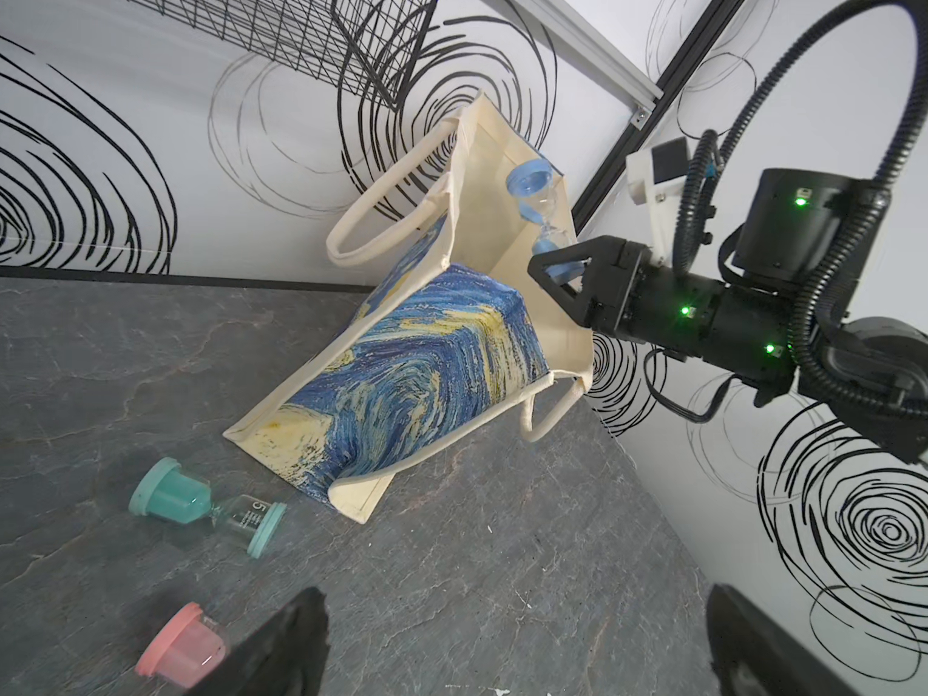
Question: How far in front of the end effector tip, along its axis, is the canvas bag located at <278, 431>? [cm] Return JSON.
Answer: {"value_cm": 27.3}

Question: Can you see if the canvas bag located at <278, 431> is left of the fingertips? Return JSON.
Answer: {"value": true}

